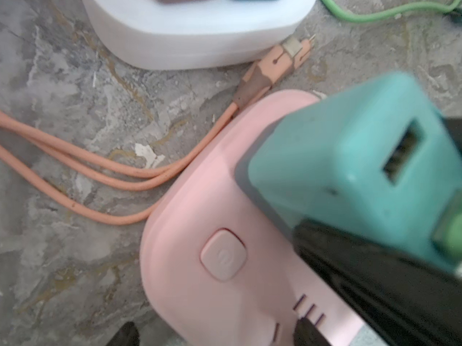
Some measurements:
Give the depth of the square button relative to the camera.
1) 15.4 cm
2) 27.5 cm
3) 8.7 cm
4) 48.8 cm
3

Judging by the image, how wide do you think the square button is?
1.5 cm

